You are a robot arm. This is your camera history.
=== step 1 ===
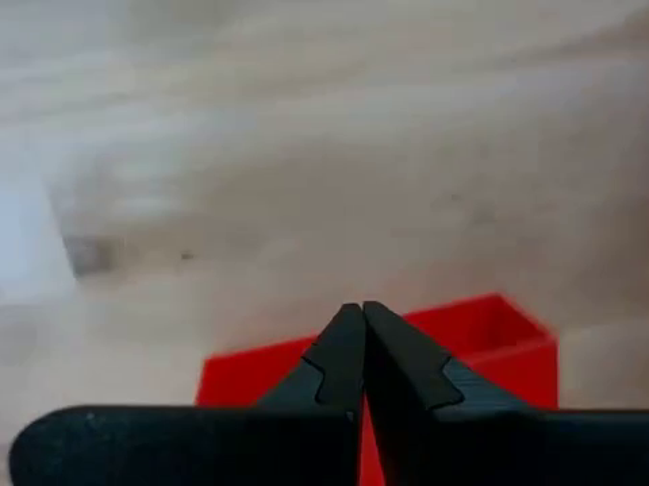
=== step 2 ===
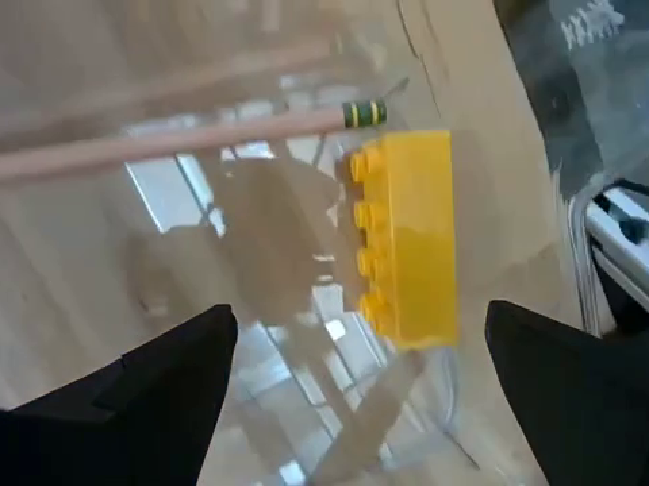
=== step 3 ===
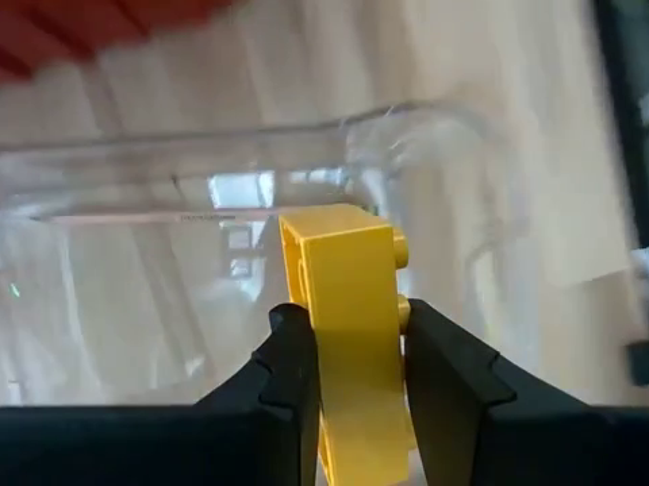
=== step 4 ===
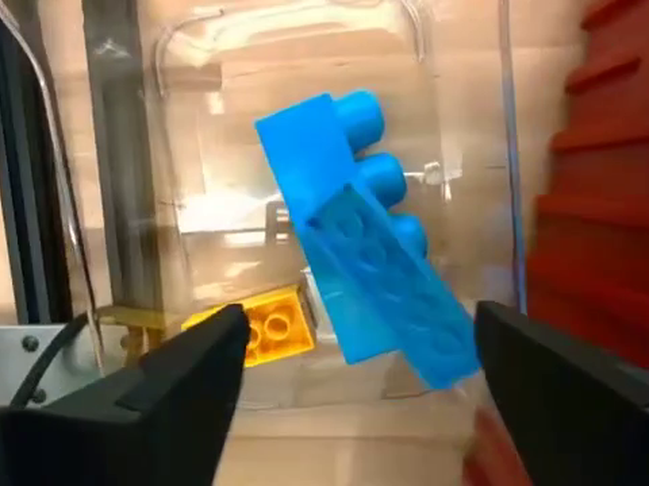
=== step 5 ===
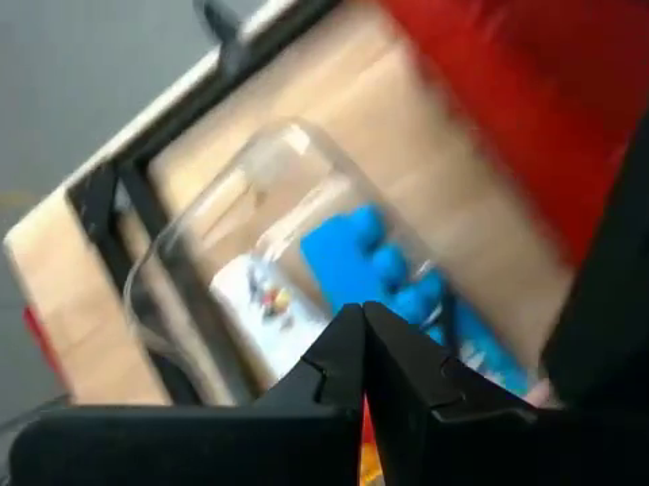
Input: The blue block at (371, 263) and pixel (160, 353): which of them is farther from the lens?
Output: Pixel (160, 353)
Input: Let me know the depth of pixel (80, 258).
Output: 15.9in
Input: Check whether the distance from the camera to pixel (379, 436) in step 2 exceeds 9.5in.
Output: No
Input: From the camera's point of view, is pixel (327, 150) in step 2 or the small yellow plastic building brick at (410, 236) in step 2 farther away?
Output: Pixel (327, 150) in step 2
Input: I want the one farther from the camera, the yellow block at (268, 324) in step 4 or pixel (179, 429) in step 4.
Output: The yellow block at (268, 324) in step 4
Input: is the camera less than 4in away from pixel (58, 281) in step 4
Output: No
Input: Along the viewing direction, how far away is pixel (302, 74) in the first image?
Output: 4.5in
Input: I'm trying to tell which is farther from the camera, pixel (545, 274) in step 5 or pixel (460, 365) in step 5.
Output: Pixel (545, 274) in step 5
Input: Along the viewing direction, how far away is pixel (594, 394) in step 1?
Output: 6.3in
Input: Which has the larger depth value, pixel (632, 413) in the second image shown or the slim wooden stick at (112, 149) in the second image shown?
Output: The slim wooden stick at (112, 149) in the second image shown
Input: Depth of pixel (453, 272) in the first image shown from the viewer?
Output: 5.4in
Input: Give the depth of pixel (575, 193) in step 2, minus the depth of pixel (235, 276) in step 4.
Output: -2.7in
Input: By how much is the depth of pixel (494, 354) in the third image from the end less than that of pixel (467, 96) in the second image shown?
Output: 3.6in
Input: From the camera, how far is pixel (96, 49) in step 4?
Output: 8.9in
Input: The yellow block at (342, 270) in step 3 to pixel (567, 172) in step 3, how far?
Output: 8.5in
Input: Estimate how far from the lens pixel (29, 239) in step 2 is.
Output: 5.7in
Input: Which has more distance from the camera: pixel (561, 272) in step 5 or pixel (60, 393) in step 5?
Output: Pixel (60, 393) in step 5
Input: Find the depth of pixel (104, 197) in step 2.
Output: 5.8in
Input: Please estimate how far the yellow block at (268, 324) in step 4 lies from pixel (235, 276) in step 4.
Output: 1.4in
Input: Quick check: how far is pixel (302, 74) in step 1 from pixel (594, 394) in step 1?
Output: 6.0in
